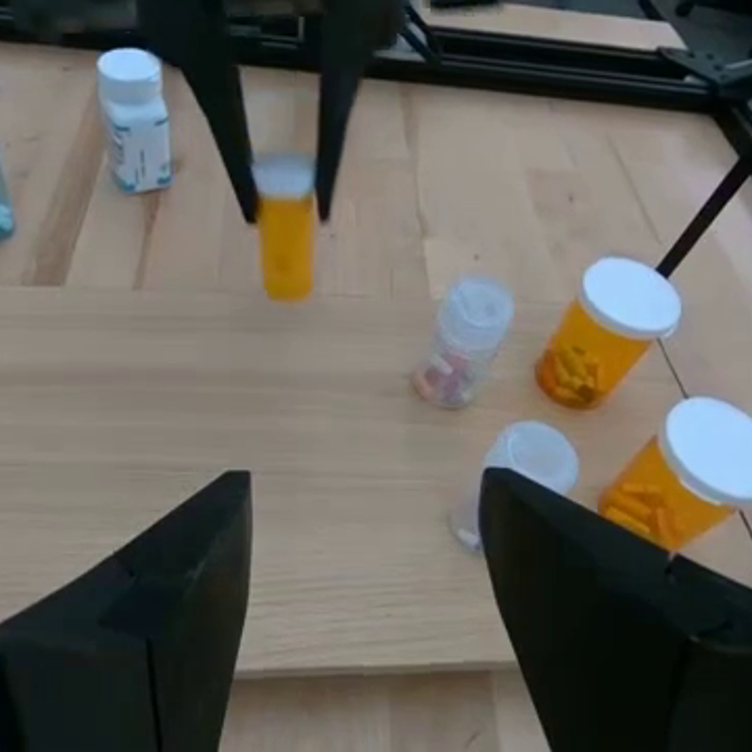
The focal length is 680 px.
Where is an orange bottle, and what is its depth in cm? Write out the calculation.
Location: (285, 243)
Opposite edges: (284, 156), (291, 298)
Size in the image = √((291 − 284)² + (298 − 156)²) = 142 px
Physical size ≈ 5.9 cm
Distance from the camera = focal length × physical size ÷ size in the image = 680 × 5.9 ÷ 142 = 28.3 cm
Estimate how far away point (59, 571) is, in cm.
26.8
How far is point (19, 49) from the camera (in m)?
0.577
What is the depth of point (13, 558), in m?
0.269
